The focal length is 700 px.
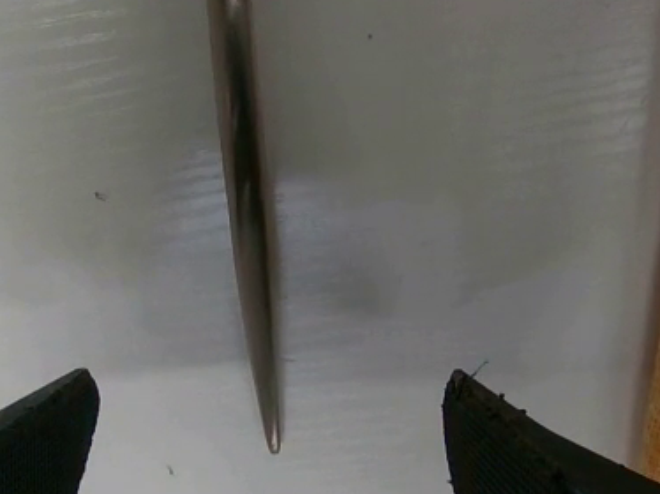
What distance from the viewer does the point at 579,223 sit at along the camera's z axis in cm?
14.7

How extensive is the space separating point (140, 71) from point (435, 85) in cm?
5.4

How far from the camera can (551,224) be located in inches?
5.78

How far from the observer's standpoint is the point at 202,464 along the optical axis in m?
0.193

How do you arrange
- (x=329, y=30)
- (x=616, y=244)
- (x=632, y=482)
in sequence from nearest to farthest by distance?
(x=632, y=482) < (x=329, y=30) < (x=616, y=244)

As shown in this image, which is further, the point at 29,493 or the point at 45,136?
the point at 45,136

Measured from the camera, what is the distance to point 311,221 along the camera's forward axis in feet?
0.479

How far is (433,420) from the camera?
0.597ft

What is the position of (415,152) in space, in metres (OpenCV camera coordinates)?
(0.016, -0.018, 0.137)

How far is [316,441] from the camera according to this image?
0.187 metres

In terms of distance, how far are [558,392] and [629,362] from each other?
18 millimetres

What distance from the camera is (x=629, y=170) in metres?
0.140

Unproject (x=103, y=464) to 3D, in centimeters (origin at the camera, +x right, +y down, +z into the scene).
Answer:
(-6.6, 6.3, 19.3)

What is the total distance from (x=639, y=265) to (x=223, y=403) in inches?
4.12

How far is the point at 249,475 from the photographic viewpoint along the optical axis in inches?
7.69

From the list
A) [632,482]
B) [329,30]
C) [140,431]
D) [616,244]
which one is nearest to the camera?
[632,482]

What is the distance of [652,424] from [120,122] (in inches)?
5.49

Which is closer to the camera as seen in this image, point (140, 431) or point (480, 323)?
point (480, 323)

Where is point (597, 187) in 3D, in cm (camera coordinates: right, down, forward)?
(5.3, -1.1, 14.2)

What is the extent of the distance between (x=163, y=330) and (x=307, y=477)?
66 mm

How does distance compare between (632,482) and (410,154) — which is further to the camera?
(410,154)

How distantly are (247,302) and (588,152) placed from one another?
77 millimetres

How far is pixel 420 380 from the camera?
0.568 feet
